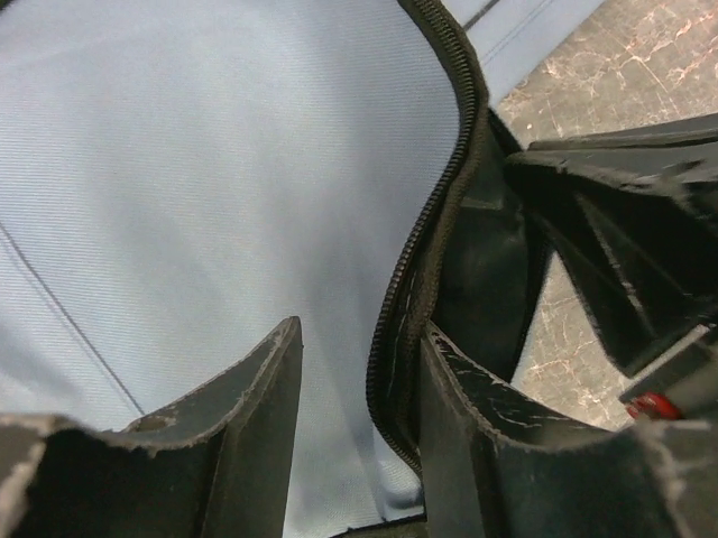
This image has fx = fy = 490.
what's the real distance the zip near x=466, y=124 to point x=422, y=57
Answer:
about 4.8 centimeters
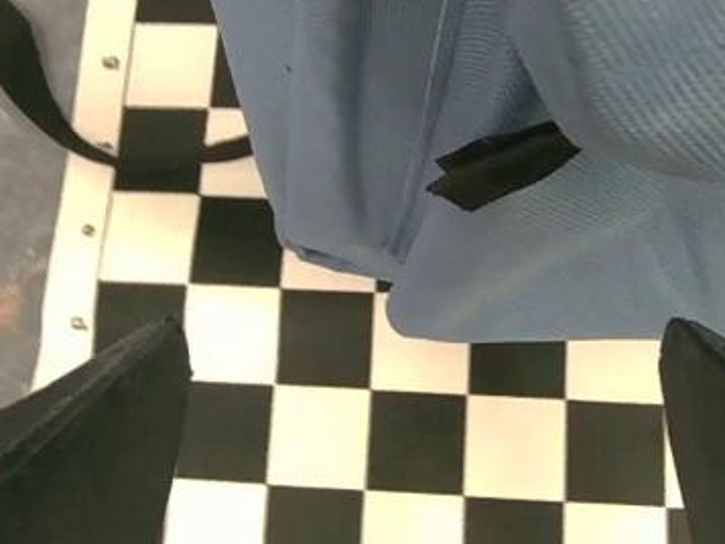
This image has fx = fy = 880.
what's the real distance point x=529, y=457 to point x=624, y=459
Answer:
about 3.5 centimeters
